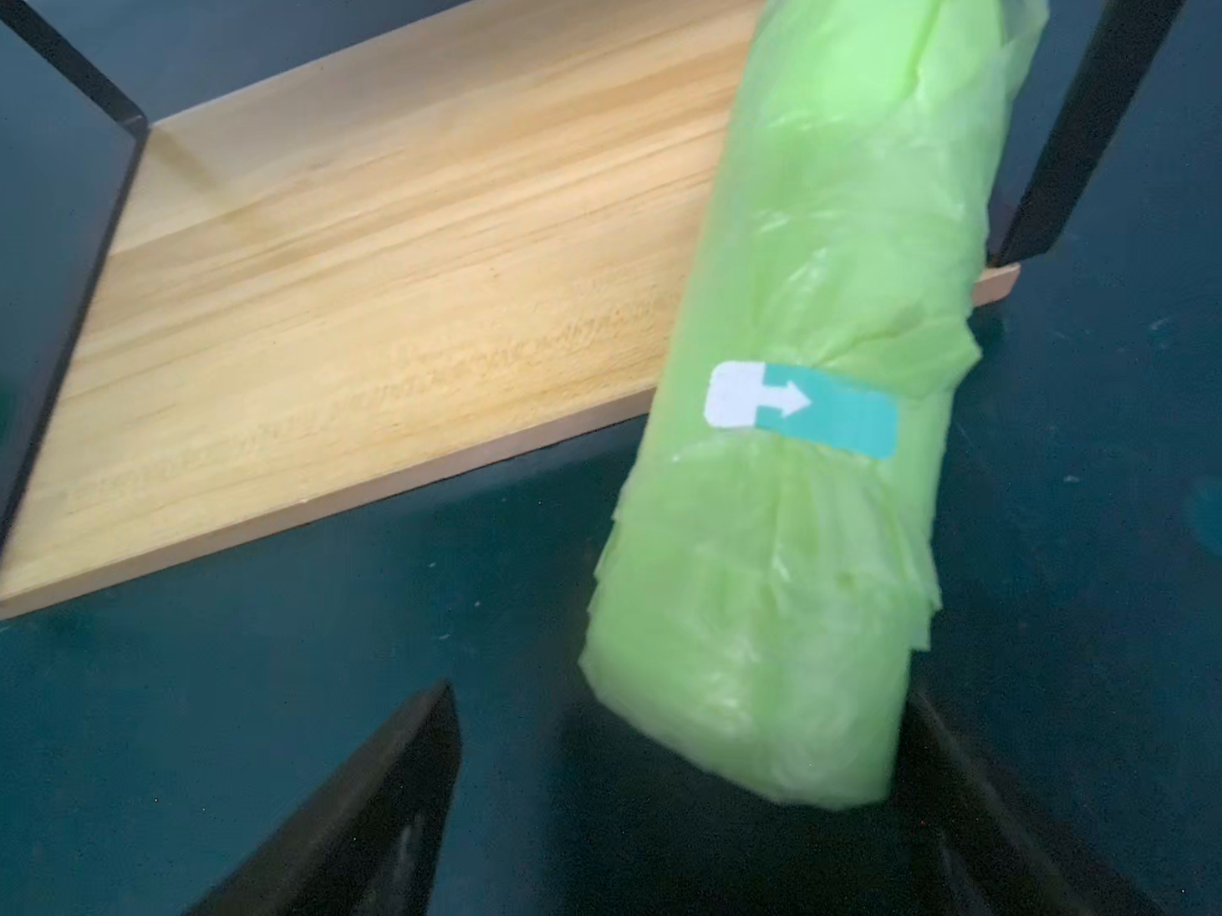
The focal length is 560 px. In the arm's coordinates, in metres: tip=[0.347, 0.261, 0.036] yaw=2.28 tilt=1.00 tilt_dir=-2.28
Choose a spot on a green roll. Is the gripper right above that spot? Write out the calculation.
Green roll: at (764, 604)
Going straight down, the gripper lands at: (703, 736)
Error right in the picture ≈ 0.016 m
Error up in the picture ≈ 0.014 m
Picture right, in the arm's axes = (cos(yaw), sin(yaw)) = (cos(2.28), sin(2.28)) = (-0.651, 0.759)
Picture up, in the arm's axes = (-sin(yaw), cos(yaw)) = (-0.759, -0.651)
Move = error right · picture right + error up · picture up = 0.016 · (-0.651, 0.759) + 0.014 · (-0.759, -0.651) = (-0.021, 0.003) m
Goal = tip + move = (0.347, 0.261) + (-0.021, 0.003) = (0.326, 0.264) m
Distance to move = √((-0.021)² + 0.003²) = 0.021 m
Lined up (within 0.02 m)? 0.021 ≥ 0.02, so no
